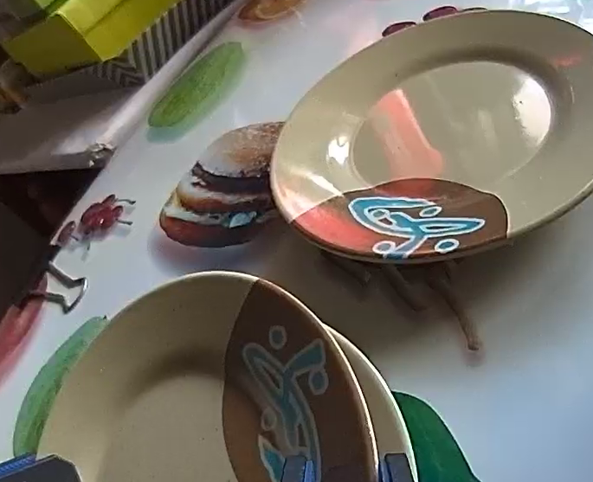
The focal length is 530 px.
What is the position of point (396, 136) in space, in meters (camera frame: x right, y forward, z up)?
(0.040, 0.216, 0.044)

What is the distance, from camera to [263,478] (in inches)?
5.33

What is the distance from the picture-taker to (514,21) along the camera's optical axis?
21.5 centimetres

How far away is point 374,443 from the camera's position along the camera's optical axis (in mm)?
112

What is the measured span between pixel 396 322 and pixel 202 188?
0.151 m

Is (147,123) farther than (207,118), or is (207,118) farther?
(147,123)

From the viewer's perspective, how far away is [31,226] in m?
1.035

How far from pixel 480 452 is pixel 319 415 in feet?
0.153

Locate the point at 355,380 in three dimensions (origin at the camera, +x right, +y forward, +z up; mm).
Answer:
(14, 122, -33)

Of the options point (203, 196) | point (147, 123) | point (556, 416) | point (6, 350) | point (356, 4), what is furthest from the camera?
point (147, 123)

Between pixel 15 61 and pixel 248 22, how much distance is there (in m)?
0.416

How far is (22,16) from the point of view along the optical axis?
0.517 m

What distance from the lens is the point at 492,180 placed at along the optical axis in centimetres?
17.5

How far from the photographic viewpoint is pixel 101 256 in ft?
0.981

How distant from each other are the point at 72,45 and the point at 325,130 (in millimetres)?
360

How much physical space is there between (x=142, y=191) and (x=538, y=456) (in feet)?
0.878

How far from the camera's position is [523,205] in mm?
153

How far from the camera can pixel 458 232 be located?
0.515 feet

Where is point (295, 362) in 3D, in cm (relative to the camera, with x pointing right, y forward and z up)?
(0.0, 13.7, -3.2)

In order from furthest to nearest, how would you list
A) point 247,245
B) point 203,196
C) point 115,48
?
point 115,48
point 203,196
point 247,245

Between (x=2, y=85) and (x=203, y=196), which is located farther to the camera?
(x=2, y=85)

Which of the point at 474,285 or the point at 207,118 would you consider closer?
the point at 474,285

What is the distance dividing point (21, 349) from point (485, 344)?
0.268 meters
